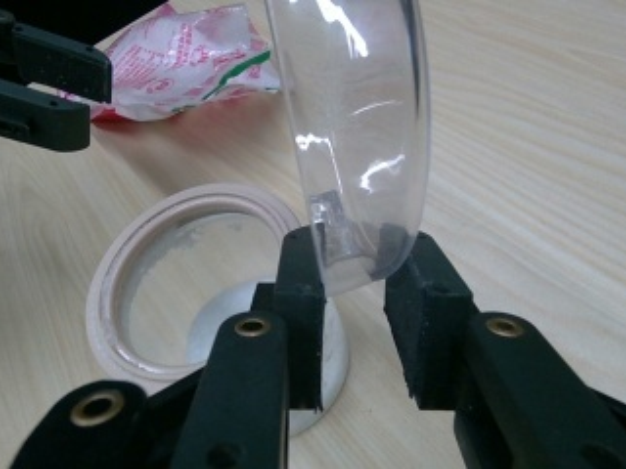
farther from lens, pixel (30, 333) or pixel (155, 55) ... Pixel (155, 55)
pixel (460, 106) / pixel (155, 55) distance ... 9.2 inches
farthest of pixel (445, 169) and pixel (429, 444) ... Pixel (445, 169)
pixel (460, 106) camera range ... 11.2 inches
closest between pixel (38, 178) and pixel (26, 262) ... Pixel (26, 262)
